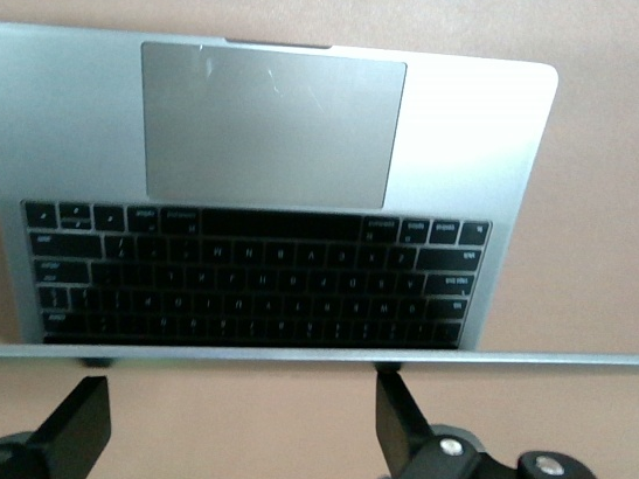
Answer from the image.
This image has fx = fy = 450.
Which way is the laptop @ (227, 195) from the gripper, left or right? left
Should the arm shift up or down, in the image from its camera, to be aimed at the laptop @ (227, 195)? up
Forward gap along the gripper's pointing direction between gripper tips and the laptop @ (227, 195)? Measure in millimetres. 98 millimeters
